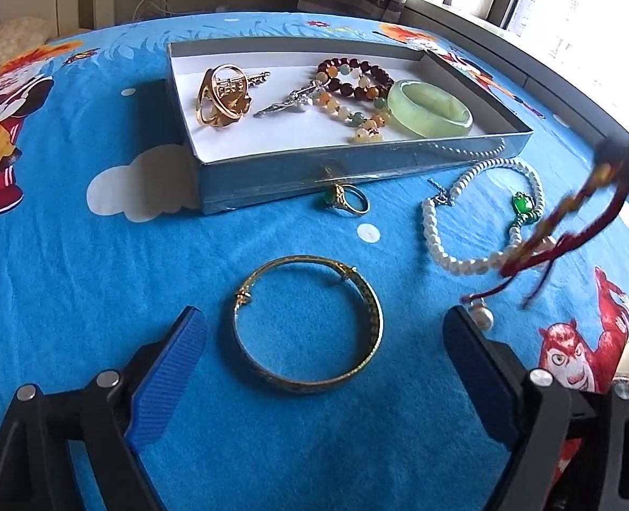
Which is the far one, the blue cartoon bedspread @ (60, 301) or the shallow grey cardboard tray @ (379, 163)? shallow grey cardboard tray
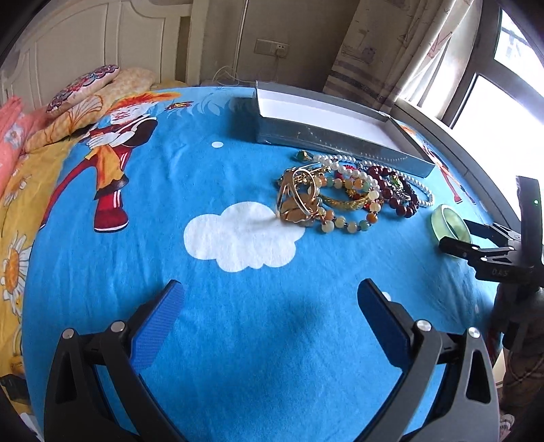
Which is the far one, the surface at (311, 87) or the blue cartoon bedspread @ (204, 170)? surface at (311, 87)
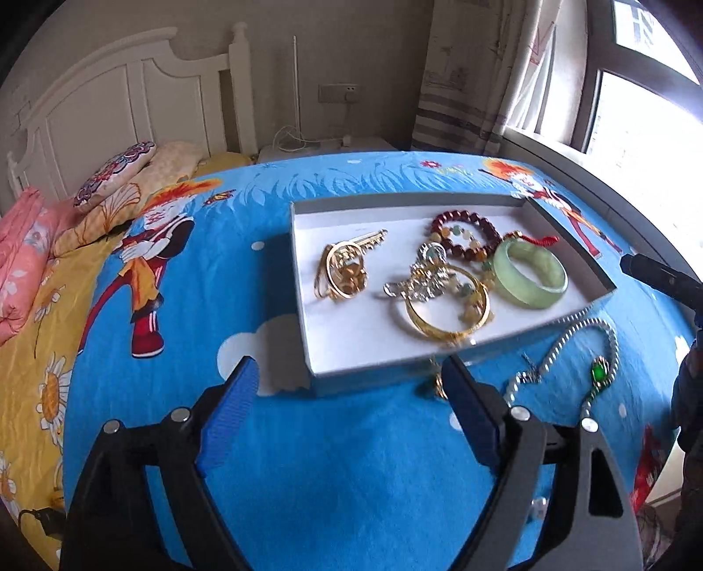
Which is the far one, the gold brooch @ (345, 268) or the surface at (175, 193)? surface at (175, 193)
